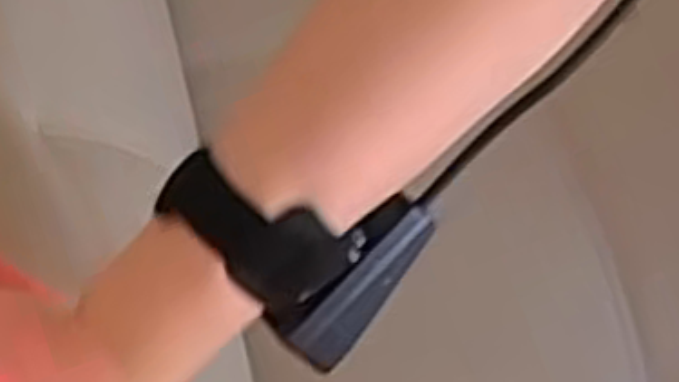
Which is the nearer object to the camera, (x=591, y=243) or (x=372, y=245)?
(x=372, y=245)

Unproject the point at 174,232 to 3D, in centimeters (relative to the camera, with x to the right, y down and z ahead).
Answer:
(-5.5, 1.4, 41.2)

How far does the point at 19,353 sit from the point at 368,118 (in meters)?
0.137

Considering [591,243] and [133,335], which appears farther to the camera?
[591,243]

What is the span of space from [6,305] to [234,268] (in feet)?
0.270

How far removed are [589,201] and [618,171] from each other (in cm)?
3.5

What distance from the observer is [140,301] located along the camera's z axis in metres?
0.409

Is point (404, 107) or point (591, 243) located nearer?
point (404, 107)

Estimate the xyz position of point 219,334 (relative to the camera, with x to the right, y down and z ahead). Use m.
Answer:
(-0.040, 0.049, 0.418)

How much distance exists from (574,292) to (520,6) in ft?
1.141

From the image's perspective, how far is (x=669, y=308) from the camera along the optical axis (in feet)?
2.342

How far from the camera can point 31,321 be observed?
411mm

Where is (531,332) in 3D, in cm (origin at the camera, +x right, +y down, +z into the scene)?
(10.4, 7.8, 69.6)

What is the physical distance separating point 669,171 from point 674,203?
0.095ft

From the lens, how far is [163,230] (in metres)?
0.414

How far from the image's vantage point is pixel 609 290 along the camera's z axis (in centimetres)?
71.5

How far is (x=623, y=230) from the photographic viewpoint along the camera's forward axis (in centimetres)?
74.3

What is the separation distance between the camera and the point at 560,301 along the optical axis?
2.322ft

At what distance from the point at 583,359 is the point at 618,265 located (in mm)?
67

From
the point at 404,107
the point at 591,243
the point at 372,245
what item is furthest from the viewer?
the point at 591,243

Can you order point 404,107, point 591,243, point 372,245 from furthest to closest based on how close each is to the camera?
point 591,243
point 372,245
point 404,107

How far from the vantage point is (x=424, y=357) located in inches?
26.65

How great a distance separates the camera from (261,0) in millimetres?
933
